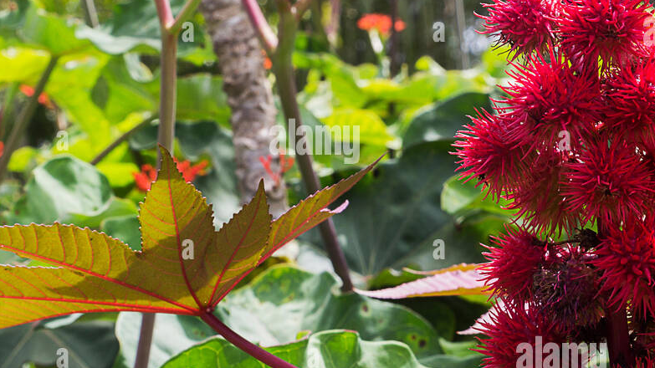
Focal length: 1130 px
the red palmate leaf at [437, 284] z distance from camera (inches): 15.2
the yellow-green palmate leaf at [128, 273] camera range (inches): 13.6
